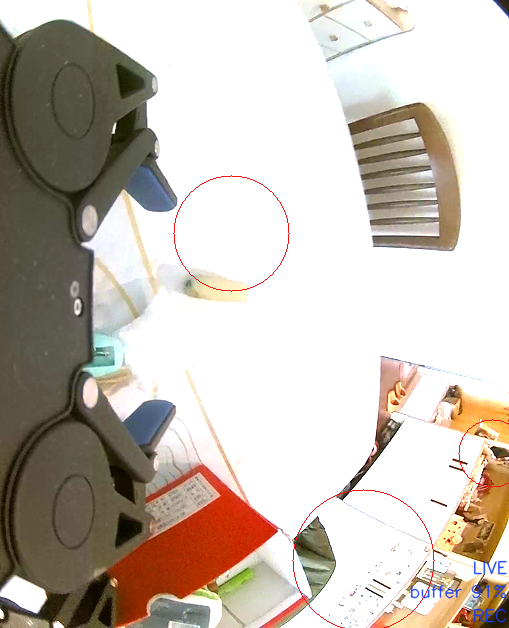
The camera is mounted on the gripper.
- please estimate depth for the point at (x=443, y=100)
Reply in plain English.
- 56.9 cm.
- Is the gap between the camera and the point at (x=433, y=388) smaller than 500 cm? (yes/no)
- yes
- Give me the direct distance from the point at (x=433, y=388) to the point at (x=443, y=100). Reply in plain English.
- About 257.0 cm apart.
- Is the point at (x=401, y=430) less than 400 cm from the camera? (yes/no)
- yes
